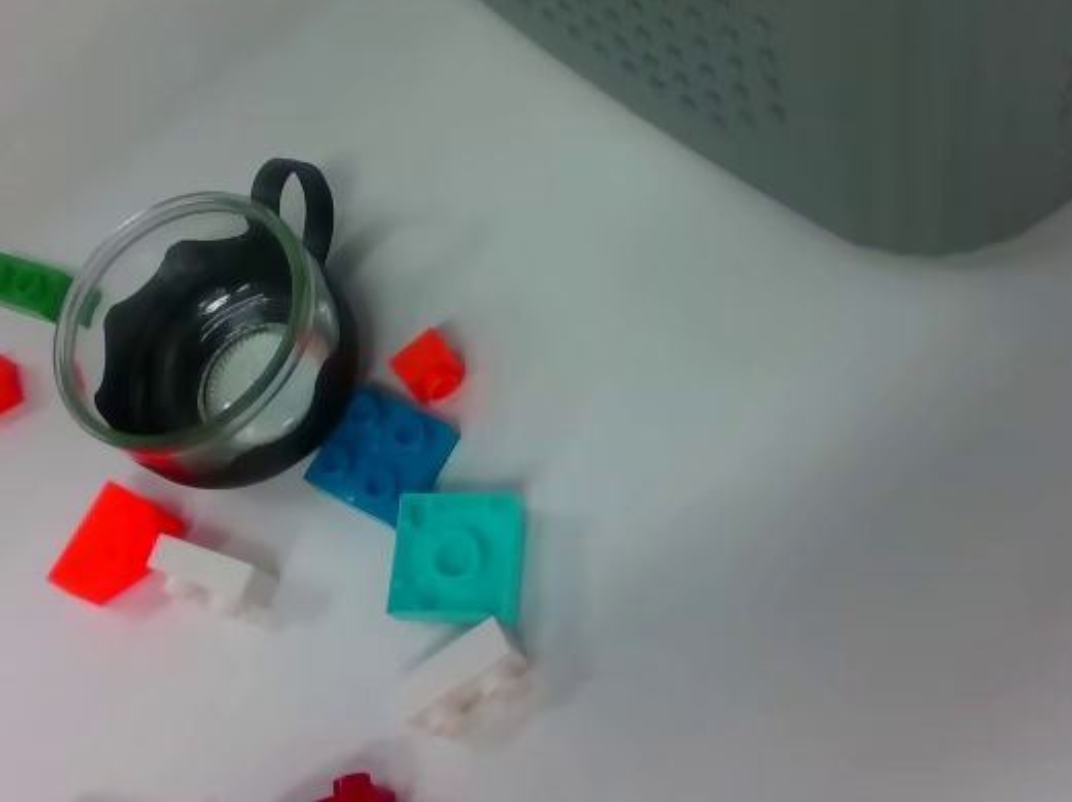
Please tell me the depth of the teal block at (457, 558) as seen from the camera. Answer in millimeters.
I'd estimate 314 millimeters.

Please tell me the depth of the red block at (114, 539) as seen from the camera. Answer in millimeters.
I'd estimate 346 millimeters.

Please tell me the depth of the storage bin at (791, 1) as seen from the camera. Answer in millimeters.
I'd estimate 236 millimeters.

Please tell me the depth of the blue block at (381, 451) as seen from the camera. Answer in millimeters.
I'd estimate 335 millimeters.

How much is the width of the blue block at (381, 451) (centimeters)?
Somewhere near 3.2 centimeters.

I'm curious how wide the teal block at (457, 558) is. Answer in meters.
I'd say 0.034 meters.

